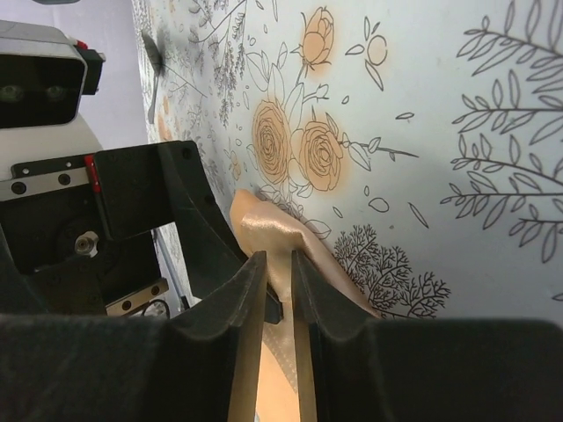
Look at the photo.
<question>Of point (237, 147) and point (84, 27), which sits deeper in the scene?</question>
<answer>Point (84, 27)</answer>
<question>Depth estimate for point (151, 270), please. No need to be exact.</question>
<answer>22 cm</answer>
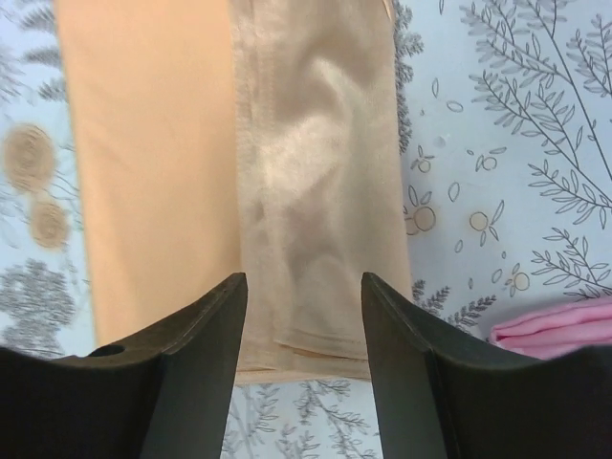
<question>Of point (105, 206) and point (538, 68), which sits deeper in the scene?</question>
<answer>Point (105, 206)</answer>
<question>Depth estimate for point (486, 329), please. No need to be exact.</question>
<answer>18 cm</answer>
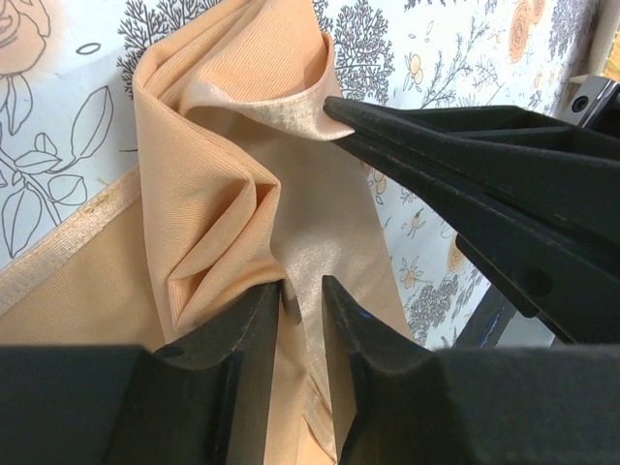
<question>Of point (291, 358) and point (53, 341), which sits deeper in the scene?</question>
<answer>Point (291, 358)</answer>
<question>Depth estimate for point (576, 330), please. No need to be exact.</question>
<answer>10 cm</answer>
